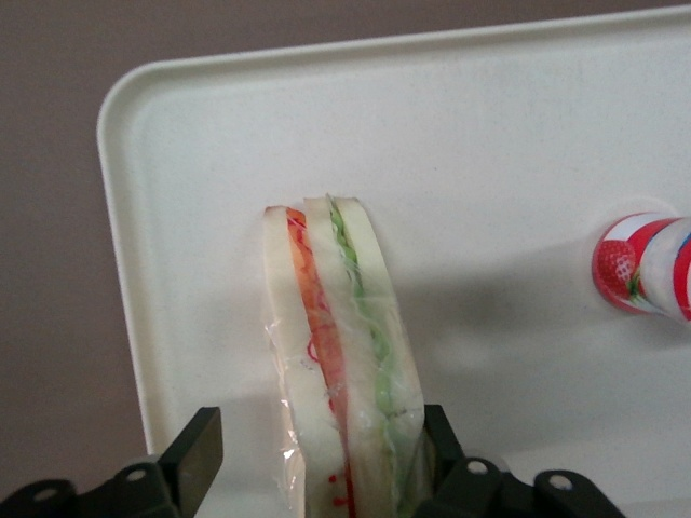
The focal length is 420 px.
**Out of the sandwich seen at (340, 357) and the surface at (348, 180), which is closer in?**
The sandwich seen at (340, 357).

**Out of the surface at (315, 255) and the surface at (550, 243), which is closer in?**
The surface at (315, 255).

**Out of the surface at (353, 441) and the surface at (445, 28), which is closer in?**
The surface at (353, 441).

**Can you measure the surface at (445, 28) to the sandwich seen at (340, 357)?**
16.5 centimeters.

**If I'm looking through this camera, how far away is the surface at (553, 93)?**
20.1 centimeters.

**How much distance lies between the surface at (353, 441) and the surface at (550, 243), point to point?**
14.5 centimeters.

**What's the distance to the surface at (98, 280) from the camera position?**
21.0 centimeters.

